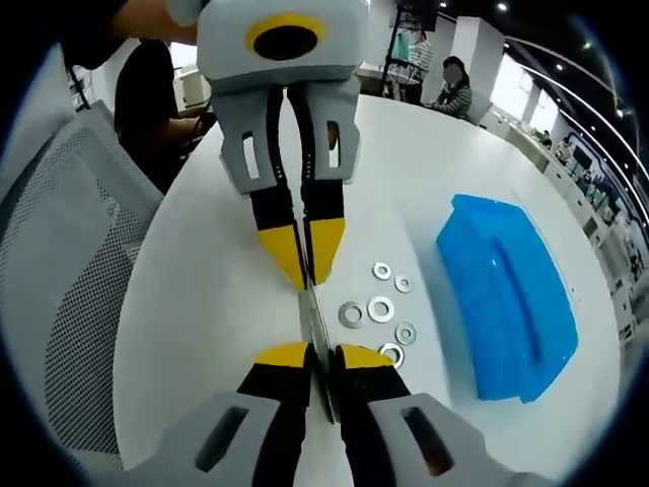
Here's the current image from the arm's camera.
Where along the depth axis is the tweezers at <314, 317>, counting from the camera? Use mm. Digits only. 134
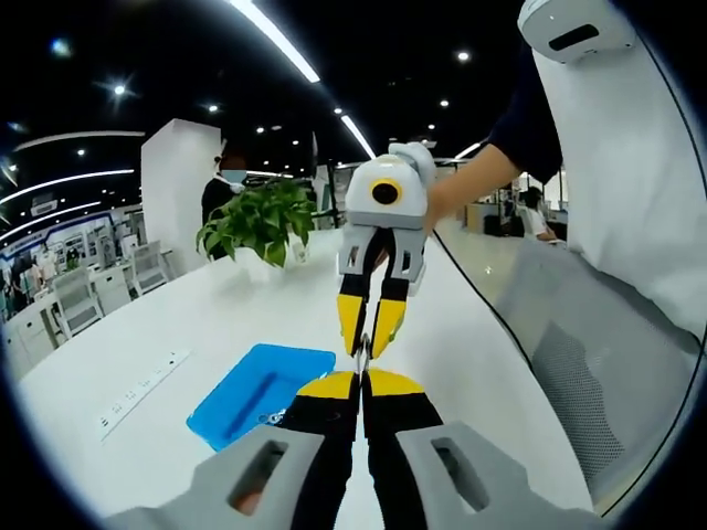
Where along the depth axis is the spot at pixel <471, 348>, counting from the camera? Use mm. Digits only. 319
